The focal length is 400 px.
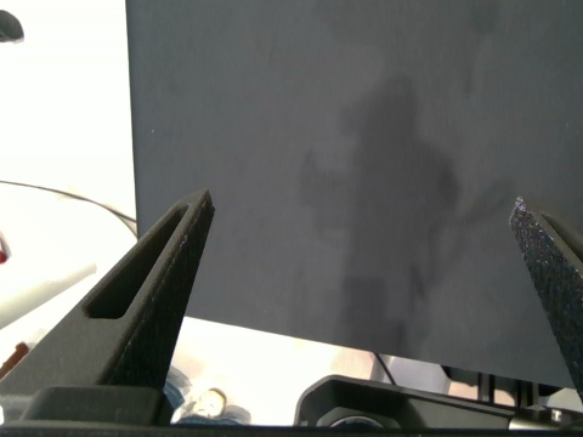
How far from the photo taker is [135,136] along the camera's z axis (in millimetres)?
374

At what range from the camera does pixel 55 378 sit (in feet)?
0.22

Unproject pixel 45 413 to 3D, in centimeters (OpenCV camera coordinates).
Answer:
(-3.5, 2.8, 6.0)

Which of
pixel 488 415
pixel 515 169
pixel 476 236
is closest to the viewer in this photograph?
pixel 515 169

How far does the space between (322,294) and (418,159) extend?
0.508 feet

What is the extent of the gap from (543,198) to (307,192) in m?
0.20

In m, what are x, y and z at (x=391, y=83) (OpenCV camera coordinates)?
(0.080, -0.108, 0.307)

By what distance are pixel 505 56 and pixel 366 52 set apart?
10.5cm

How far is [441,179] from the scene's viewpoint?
1.046 feet

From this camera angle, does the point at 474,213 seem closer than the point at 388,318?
Yes

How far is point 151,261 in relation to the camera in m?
0.10

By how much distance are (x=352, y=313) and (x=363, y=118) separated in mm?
183

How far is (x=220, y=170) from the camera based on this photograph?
14.32 inches

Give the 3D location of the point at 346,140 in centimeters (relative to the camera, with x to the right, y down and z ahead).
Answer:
(4.7, -6.6, 32.9)

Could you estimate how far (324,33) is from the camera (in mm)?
309

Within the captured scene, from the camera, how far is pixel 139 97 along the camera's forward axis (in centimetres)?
36.2

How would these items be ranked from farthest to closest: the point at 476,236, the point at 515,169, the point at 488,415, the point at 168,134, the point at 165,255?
the point at 488,415, the point at 168,134, the point at 476,236, the point at 515,169, the point at 165,255

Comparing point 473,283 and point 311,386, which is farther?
point 311,386

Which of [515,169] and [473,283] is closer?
[515,169]

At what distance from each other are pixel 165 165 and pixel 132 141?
37 mm

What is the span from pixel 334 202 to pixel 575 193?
19.7 cm

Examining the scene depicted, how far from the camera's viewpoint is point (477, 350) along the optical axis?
356mm

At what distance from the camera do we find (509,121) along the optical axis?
29.3cm
